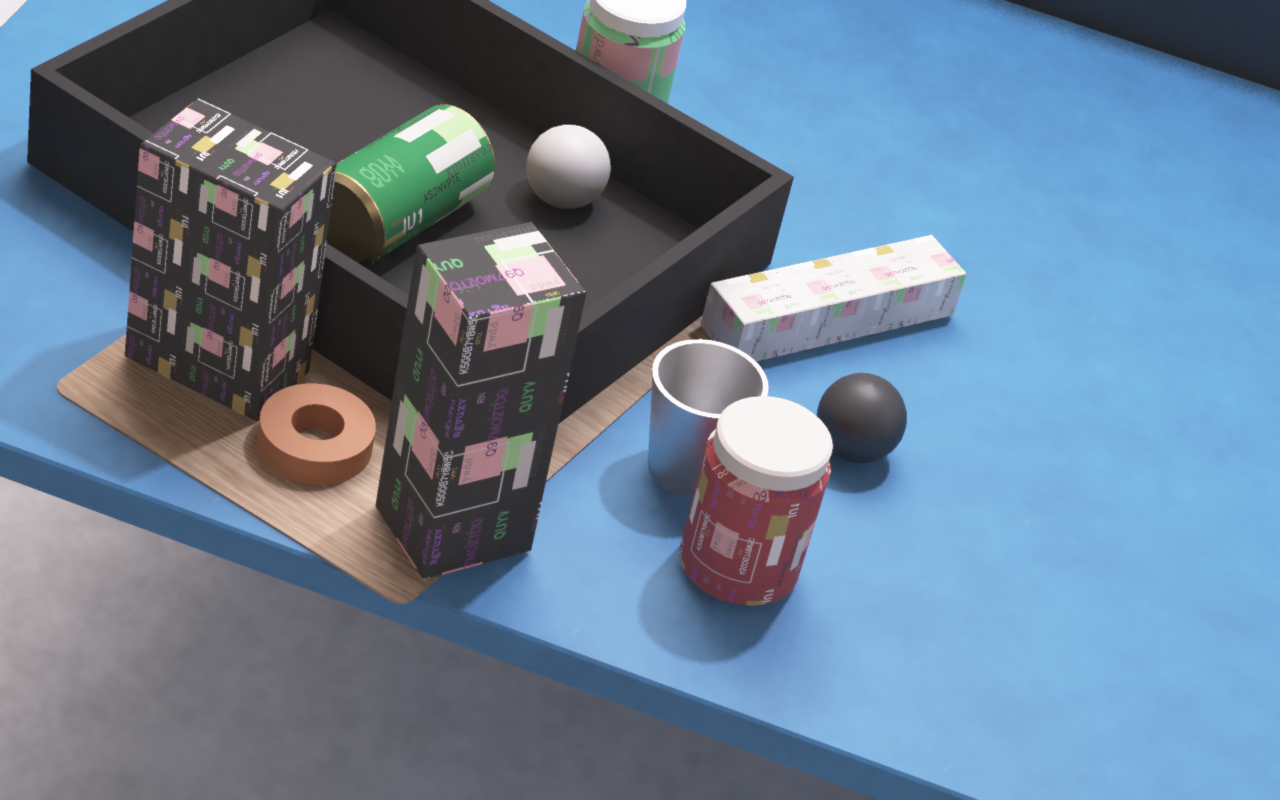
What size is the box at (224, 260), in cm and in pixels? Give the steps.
Real span ≈ 17.5 cm
Opposite edges: (206, 396), (243, 120)
Apparent span = √((243 − 206)² + (396 − 120)²) = 278 px
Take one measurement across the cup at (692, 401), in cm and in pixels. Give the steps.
Real span ≈ 8.7 cm
Opposite edges: (648, 462), (732, 347)
Apparent span = √((732 − 648)² + (462 − 347)²) = 142 px
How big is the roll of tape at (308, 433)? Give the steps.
Real span ≈ 6.8 cm
Opposite edges: (259, 426), (373, 442)
Apparent span = √((373 − 259)² + (442 − 426)²) = 115 px
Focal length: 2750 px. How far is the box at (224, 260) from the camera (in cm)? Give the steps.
Distance = focal length × real span / apparent span = 2750 × 17.5 / 278 = 173.1 cm
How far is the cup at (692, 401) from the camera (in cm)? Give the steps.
Distance = focal length × real span / apparent span = 2750 × 8.7 / 142 = 168.5 cm
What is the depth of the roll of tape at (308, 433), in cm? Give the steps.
Distance = focal length × real span / apparent span = 2750 × 6.8 / 115 = 162.6 cm
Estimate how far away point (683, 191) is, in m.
1.875
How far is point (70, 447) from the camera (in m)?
1.621
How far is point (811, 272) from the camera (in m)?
1.811
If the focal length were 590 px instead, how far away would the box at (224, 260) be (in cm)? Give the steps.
Distance = focal length × real span / apparent span = 590 × 17.5 / 278 = 37.1 cm
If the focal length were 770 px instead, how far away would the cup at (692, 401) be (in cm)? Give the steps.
Distance = focal length × real span / apparent span = 770 × 8.7 / 142 = 47.2 cm
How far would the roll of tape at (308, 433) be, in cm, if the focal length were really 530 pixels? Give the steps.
Distance = focal length × real span / apparent span = 530 × 6.8 / 115 = 31.3 cm
